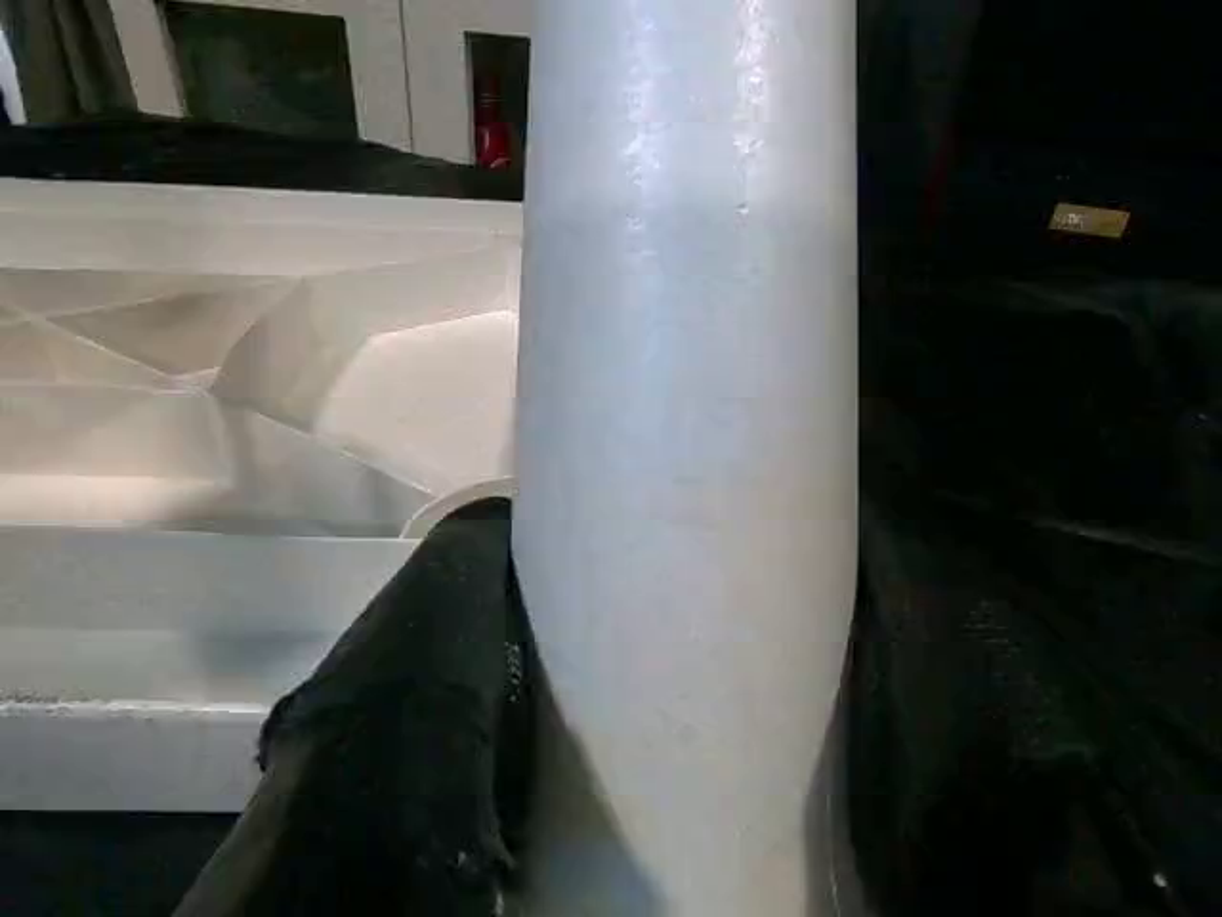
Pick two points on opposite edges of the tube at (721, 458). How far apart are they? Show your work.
Actual size ≈ 4.1 cm
Edge pixels: (516, 458), (856, 458)
Size in the image = 856 − 516 = 340 px
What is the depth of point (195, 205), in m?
0.45
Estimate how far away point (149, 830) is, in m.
0.17
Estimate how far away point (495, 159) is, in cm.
70.8
